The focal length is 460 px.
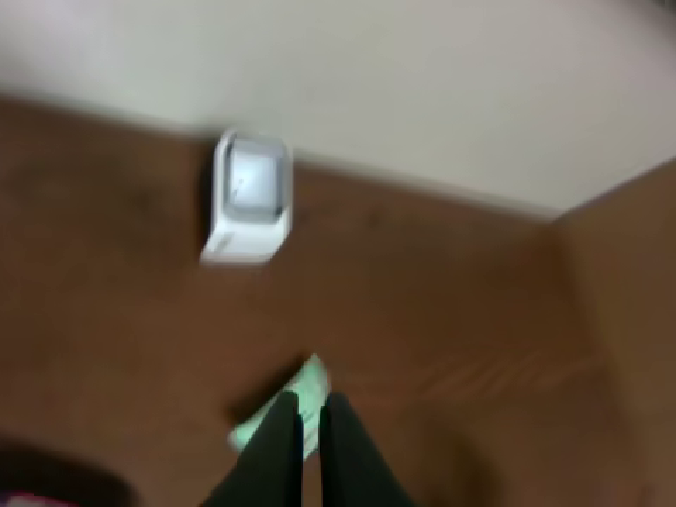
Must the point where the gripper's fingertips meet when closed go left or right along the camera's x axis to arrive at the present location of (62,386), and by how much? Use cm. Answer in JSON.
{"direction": "left", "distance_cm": 22.9}

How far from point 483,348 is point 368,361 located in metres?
0.216

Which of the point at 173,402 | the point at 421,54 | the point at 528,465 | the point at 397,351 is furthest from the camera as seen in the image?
the point at 528,465

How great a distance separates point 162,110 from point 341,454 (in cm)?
52.6

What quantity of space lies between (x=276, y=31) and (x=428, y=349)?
0.429m

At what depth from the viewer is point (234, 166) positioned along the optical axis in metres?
0.460

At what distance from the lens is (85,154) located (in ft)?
1.498

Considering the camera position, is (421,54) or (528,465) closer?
(421,54)

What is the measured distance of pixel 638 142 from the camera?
78.1cm

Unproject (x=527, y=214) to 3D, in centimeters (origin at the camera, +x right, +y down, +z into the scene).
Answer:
(35.8, -7.4, 89.3)

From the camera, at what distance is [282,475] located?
0.063 meters

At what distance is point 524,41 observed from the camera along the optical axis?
514 mm

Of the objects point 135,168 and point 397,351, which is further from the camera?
point 397,351

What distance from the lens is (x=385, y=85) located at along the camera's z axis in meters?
0.539

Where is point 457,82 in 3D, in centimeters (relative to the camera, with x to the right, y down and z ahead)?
(14.2, -20.6, 56.0)

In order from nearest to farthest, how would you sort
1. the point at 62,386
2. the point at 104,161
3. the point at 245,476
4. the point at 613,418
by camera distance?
the point at 245,476
the point at 62,386
the point at 104,161
the point at 613,418

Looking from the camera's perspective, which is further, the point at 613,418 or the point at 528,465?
the point at 613,418

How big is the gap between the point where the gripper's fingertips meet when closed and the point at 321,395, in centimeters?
41.8

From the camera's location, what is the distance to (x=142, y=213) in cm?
46.9

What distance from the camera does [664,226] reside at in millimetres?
850

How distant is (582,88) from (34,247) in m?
0.665

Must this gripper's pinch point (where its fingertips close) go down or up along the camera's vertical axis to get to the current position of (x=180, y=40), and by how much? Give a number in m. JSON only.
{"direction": "up", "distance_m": 0.238}

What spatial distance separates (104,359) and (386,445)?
32.2 cm

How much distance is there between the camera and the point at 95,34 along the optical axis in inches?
15.86

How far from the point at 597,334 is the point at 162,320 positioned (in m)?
0.787

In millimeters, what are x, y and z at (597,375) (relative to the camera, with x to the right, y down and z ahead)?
(451, 213, 822)

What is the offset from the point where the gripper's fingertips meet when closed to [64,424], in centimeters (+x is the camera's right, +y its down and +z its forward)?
(-22.2, 10.9, 27.0)
